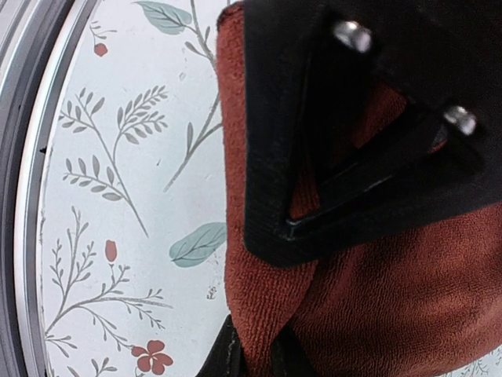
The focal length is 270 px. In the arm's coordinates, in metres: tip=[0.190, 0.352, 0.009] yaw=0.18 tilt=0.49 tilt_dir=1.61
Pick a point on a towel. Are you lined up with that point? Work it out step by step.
Towel: at (405, 304)
Where the gripper would land: (255, 323)
Error right in the image: about 0.062 m
Error up in the image: about 0.002 m
Image right, in the arm's axes = (cos(yaw), sin(yaw)) = (cos(0.18), sin(0.18)) = (0.984, 0.179)
Image up, in the arm's axes = (-sin(yaw), cos(yaw)) = (-0.179, 0.984)
Move = error right * image right + error up * image up = 0.062 * (0.984, 0.179) + 0.002 * (-0.179, 0.984) = (0.061, 0.013) m
Target = tip + move = (0.190, 0.352) + (0.061, 0.013) = (0.251, 0.365) m
Length of the move = sqrt(0.061^2 + 0.013^2) = 0.062 m
Lined up (within 0.02 m)? 0.062 >= 0.02, so no
